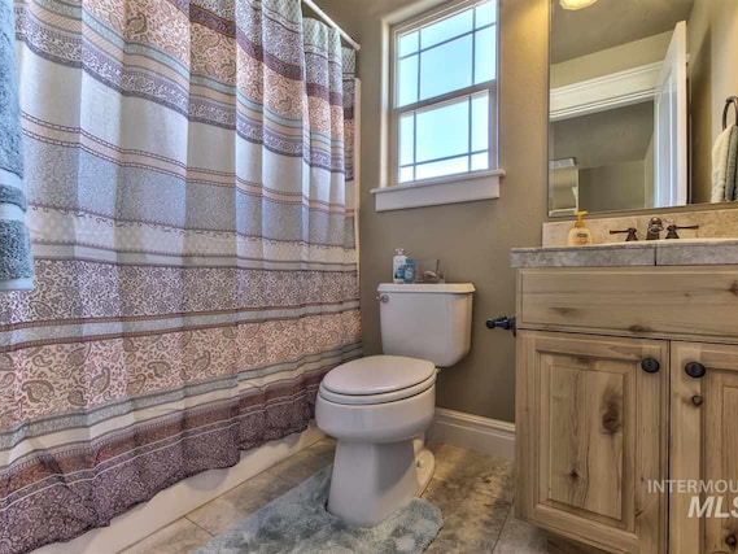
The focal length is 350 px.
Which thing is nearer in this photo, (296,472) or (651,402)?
(651,402)

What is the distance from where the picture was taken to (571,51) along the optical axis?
4.32ft

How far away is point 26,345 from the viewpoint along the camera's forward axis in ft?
2.66

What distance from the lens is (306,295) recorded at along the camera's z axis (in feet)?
4.97

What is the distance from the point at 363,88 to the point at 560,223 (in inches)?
47.6

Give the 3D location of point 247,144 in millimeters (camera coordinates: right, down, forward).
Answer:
(-447, -488, 1307)

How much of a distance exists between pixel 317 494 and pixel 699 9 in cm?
208

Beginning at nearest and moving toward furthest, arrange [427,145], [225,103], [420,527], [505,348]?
[420,527] → [225,103] → [505,348] → [427,145]

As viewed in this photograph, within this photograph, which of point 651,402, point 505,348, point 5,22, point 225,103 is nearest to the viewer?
point 5,22

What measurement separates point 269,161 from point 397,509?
132 centimetres

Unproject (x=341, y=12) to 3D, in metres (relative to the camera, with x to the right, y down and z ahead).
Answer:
(-0.14, -1.42, 1.88)

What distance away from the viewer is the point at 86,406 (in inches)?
34.7

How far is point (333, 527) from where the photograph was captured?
1.04 metres

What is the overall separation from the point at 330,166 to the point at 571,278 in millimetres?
1173

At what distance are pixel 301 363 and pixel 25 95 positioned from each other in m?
1.14

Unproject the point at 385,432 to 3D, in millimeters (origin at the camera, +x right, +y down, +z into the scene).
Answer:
(50, 441, 984)

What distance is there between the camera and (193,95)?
116 cm

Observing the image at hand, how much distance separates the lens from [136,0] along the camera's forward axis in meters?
1.00

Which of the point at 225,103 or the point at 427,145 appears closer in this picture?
the point at 225,103

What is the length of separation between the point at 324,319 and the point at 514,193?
0.98 meters

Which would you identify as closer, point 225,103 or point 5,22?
point 5,22

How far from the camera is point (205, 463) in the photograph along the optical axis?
1.15m

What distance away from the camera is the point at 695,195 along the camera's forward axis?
43.4 inches
